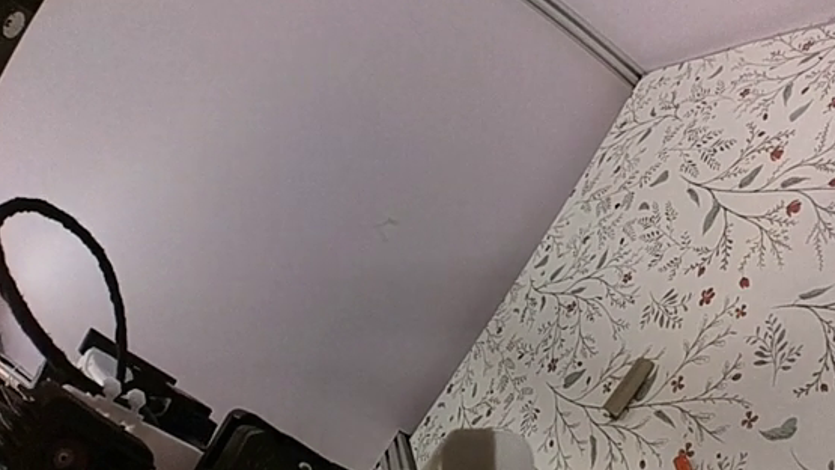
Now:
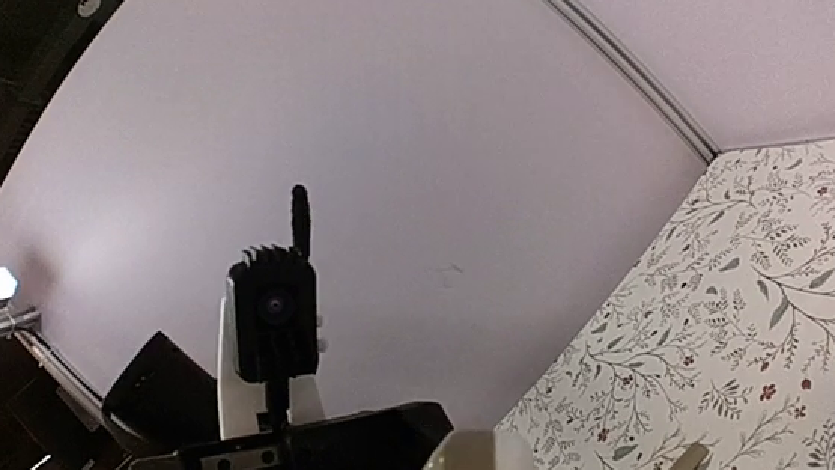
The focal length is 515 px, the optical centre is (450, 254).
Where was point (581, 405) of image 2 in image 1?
[530, 340]
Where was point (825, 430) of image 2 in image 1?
[768, 326]
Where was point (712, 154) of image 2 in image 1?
[637, 76]
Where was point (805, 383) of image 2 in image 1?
[743, 282]
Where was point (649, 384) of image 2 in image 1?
[591, 308]
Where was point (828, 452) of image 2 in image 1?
[773, 348]
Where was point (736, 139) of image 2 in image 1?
[659, 58]
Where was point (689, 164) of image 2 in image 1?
[616, 90]
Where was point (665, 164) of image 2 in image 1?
[591, 93]
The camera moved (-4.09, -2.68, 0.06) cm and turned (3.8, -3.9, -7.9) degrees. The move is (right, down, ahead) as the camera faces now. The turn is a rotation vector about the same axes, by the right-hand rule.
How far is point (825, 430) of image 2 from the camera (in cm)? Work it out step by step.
Same point in image 1: (768, 326)
Lens distortion: too large to triangulate
Depth ≈ 29.7 cm
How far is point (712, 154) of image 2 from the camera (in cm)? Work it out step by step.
Same point in image 1: (637, 76)
Lens distortion: too large to triangulate
Depth ≈ 80.2 cm
